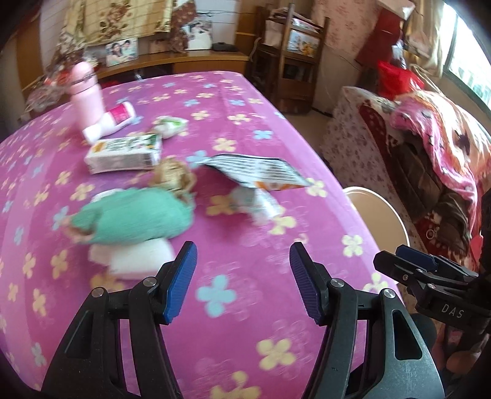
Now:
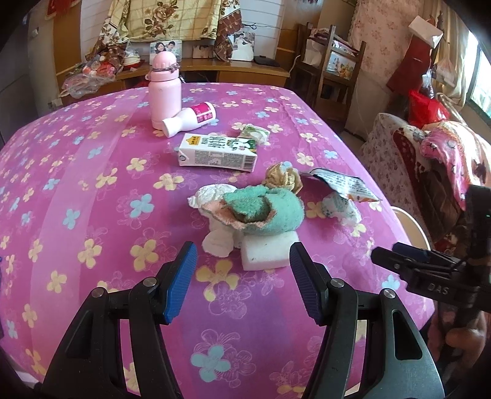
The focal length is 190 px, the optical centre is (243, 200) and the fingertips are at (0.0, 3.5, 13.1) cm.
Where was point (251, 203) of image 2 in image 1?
[87, 214]
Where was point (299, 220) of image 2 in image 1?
[168, 225]
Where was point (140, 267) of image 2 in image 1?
[56, 275]
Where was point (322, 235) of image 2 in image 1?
[226, 236]
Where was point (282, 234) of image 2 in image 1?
[141, 243]
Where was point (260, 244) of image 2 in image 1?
[121, 255]
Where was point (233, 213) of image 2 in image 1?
[73, 227]
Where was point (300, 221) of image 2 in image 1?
[173, 225]
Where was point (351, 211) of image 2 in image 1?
[261, 204]
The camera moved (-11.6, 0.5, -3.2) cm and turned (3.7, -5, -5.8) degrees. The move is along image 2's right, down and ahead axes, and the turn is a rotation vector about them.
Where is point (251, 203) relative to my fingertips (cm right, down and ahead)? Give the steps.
Same point in image 1: (87, 214)
Lens distortion: too large to triangulate
Estimated depth ≈ 14.8 cm
Right of the camera = (x − centre x) × depth / focal length = (251 − 243) × 14.8 / 190 = 0.6 cm
Down from the camera = (y − centre y) × depth / focal length = (203 − 200) × 14.8 / 190 = 0.2 cm
From the fingertips = (right, down, depth) − fingertips = (0.6, 0.2, 14.8) − (0.0, 3.5, 13.1) = (0.6, -3.3, 1.7) cm
Between the fingers? no
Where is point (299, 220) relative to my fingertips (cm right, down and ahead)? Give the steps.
Same point in image 1: (168, 225)
Lens distortion: small
Corrected for the turn = (168, 225) rotated by (-3.7, 5, 5.8) degrees = (183, 230)
Disparity in x = 183 − 299 = -116 px
Pixels from centre = 183 − 243 = -60 px
Depth = (focal length × move right − pixels from centre × move ahead) / disparity = (190 × (-11.6) − (-60) × (-3.2)) / (-116) = (-2204 − 192) / (-116) = -2396 / (-116) = 20.7 cm
Right of the camera ≈ 6.4 cm
Down from the camera ≈ 2.2 cm
From the fingertips = (right, down, depth) − fingertips = (6.4, 2.2, 20.7) − (0.0, 3.5, 13.1) = (6.4, -1.3, 7.6) cm
Between the fingers? no
